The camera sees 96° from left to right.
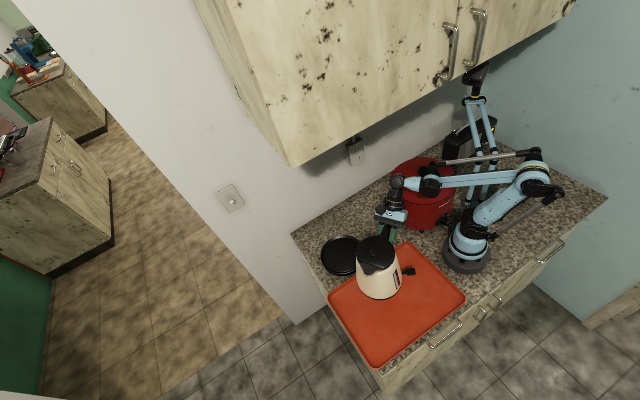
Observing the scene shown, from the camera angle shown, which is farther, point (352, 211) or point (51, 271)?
point (51, 271)

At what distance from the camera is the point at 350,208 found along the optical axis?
1344 mm

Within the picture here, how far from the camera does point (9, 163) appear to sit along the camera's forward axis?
242.0cm

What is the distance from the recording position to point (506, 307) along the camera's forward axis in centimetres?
174.9

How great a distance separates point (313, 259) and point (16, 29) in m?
7.011

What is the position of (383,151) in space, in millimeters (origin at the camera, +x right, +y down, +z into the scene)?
(292, -223, 1324)

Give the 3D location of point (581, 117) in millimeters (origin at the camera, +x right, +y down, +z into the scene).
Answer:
(998, -315, 1099)

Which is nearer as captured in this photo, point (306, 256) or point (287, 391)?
point (306, 256)

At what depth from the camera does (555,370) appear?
4.962 ft

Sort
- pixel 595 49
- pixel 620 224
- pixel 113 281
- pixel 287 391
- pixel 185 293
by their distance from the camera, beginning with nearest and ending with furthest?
pixel 595 49
pixel 620 224
pixel 287 391
pixel 185 293
pixel 113 281

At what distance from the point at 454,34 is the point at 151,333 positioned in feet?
8.353

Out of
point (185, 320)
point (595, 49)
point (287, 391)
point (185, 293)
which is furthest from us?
point (185, 293)

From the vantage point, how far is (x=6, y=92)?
3.683 metres

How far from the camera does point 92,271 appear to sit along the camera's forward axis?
8.724 feet

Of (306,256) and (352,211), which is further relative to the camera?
(352,211)

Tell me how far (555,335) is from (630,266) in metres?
0.606

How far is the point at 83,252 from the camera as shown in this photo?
268.5cm

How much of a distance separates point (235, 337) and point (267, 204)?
130.0 cm

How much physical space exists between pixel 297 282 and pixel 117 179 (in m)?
3.140

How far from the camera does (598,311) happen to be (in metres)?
1.477

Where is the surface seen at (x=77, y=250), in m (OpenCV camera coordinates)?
(-2.228, 0.464, 2.645)

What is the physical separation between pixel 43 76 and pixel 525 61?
5361 mm

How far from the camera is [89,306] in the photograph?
241.2 cm
